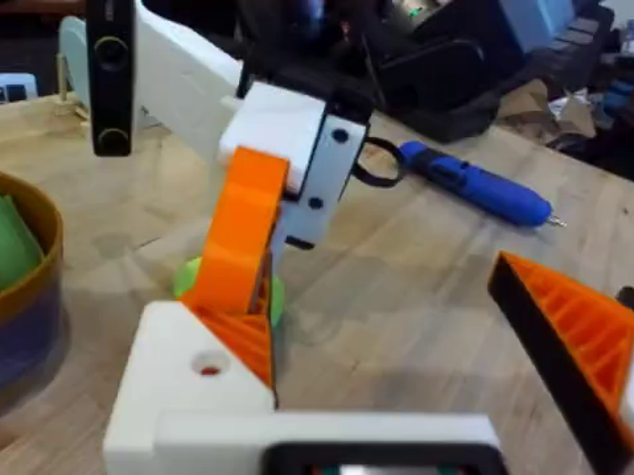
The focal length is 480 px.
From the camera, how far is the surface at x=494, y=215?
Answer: 64.5 centimeters
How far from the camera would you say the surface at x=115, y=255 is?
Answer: 40.0 centimeters
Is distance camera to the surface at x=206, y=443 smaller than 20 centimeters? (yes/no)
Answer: Yes
